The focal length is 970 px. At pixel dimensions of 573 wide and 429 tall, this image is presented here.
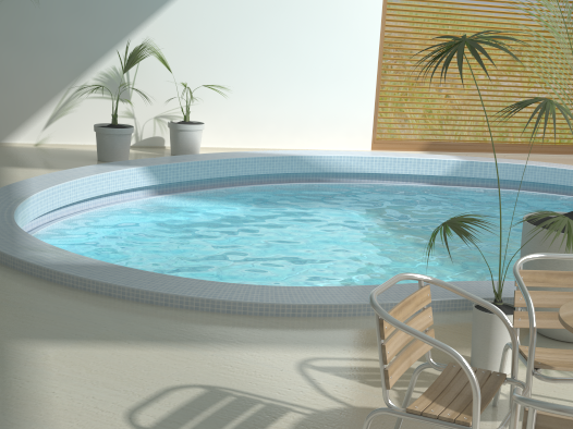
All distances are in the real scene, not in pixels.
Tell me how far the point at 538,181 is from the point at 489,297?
5990 millimetres

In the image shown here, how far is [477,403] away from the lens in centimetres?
325

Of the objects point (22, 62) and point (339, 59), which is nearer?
point (22, 62)

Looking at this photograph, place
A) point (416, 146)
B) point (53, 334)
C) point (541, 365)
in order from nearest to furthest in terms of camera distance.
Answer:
1. point (541, 365)
2. point (53, 334)
3. point (416, 146)

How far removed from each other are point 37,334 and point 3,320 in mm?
291

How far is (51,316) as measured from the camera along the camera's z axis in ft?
17.4

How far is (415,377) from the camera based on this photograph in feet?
13.0

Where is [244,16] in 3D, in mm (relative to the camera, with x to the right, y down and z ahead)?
(-487, -2318, 11365)

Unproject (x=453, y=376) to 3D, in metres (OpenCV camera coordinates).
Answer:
(0.66, 0.63, 3.76)

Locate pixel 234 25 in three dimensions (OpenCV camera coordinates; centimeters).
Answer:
(-60, -221, 1135)

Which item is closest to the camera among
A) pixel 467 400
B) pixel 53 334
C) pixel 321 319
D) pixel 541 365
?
pixel 467 400

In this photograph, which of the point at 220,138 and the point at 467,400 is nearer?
the point at 467,400

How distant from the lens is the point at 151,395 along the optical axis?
433 cm

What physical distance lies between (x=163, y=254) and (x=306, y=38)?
4756 mm

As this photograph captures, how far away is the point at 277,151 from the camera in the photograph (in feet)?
36.7

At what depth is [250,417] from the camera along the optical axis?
415 centimetres

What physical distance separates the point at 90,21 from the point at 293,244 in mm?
4198

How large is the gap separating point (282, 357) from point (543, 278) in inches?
55.3

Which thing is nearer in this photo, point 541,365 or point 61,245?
point 541,365

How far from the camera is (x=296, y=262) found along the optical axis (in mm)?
7693

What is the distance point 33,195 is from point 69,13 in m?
3.50

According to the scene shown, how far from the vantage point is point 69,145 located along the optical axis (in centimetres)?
1112

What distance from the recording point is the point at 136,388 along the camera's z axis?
14.5 feet
